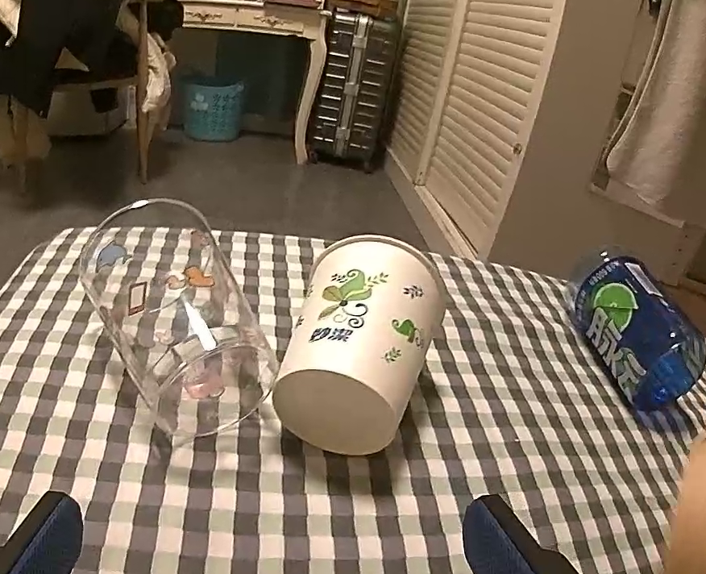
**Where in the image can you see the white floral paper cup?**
[363, 346]

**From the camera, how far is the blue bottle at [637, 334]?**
Depth: 0.28 meters.

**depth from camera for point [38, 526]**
Estimated at 0.07 meters.

